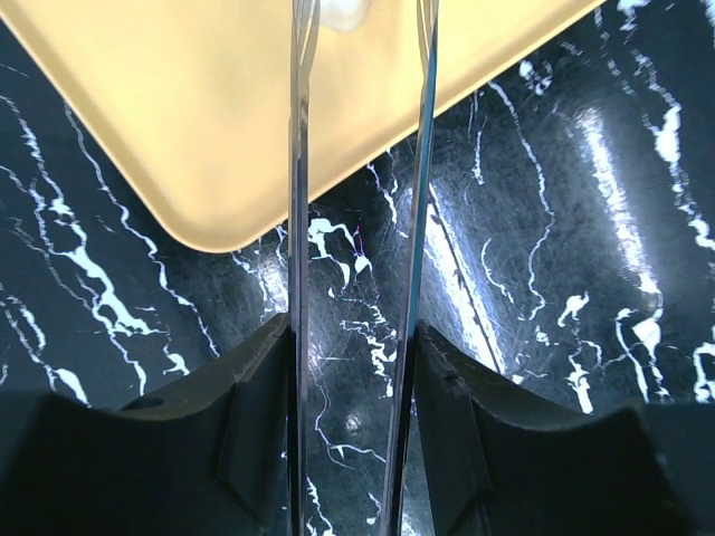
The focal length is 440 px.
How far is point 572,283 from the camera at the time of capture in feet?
0.807

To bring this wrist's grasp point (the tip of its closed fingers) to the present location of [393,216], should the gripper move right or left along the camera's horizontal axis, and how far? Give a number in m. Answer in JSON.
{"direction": "right", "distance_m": 0.021}

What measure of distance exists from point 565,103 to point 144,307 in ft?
0.846

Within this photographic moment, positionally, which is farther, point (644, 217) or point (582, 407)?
point (582, 407)

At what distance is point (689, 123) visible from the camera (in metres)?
0.224

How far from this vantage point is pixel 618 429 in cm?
4.0

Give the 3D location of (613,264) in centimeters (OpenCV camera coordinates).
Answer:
(14.3, -0.5, 24.3)

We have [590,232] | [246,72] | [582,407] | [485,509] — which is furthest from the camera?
[582,407]

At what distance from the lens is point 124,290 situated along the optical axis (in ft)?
0.824

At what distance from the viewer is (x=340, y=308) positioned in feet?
0.827

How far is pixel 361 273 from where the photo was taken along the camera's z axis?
247mm

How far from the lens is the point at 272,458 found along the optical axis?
11.1 centimetres

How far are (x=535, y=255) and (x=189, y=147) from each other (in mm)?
197

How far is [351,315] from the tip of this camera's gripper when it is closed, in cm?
10.4

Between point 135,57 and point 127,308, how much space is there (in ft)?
0.449

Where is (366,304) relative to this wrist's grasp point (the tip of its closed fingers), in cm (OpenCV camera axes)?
(0.6, -0.1, 10.2)

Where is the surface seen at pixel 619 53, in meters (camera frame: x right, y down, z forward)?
(0.131, -0.110, 0.217)

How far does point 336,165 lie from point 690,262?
20.5 cm

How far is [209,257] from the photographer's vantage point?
0.806 ft

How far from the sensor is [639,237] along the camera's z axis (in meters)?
0.239

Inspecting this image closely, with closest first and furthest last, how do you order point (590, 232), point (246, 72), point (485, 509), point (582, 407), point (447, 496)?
point (485, 509) < point (447, 496) < point (246, 72) < point (590, 232) < point (582, 407)

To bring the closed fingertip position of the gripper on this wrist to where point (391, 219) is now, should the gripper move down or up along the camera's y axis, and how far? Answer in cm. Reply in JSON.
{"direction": "up", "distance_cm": 4.8}

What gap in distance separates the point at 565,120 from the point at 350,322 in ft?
0.522

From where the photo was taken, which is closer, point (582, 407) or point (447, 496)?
point (447, 496)

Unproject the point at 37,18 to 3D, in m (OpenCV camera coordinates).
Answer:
(-0.159, -0.125, 0.213)

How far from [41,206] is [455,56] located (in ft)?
0.776
